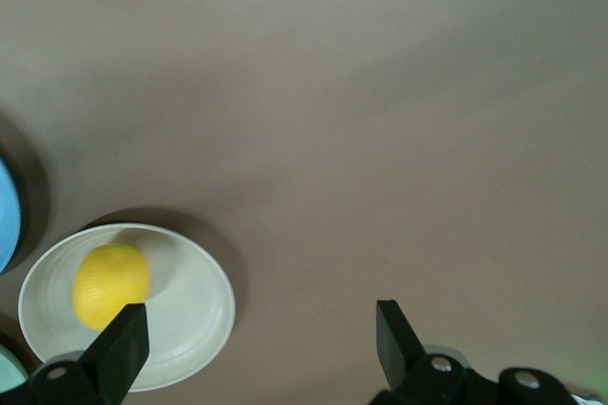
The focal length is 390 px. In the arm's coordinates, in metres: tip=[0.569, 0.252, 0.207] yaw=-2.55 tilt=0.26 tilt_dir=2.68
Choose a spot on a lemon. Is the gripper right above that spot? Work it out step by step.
Lemon: at (113, 274)
Spot straight below the gripper: (244, 154)
Offset right in the image ≈ -0.117 m
Offset up in the image ≈ -0.084 m
Image right, in the arm's axes = (cos(yaw), sin(yaw)) = (cos(-2.55), sin(-2.55)) = (-0.830, -0.558)
Image up, in the arm's axes = (-sin(yaw), cos(yaw)) = (0.558, -0.830)
Move = offset right * image right + offset up * image up = -0.117 * (-0.830, -0.558) + (-0.084) * (0.558, -0.830) = (0.050, 0.135) m
Target = tip + move = (0.569, 0.252) + (0.050, 0.135) = (0.619, 0.387) m
Distance to move = sqrt(0.050^2 + 0.135^2) = 0.144 m
Lined up (within 0.02 m)? 0.144 >= 0.02, so no
